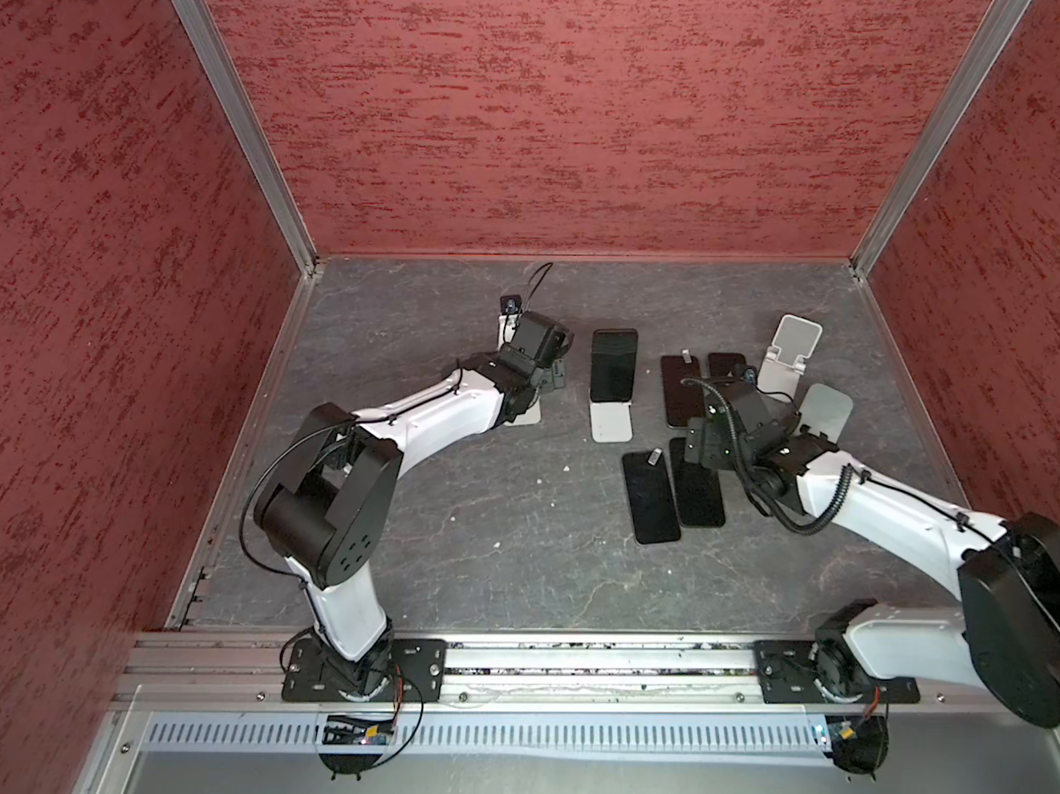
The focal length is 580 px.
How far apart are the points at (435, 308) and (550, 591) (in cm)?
57.3
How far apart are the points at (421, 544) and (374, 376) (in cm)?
32.8
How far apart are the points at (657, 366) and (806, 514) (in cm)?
47.2
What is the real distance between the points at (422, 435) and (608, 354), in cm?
42.9
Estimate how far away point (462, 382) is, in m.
0.631
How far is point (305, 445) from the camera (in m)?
0.467
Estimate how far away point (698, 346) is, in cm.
109.1
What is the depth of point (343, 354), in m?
1.078
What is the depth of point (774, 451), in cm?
65.6
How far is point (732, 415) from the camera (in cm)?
68.9
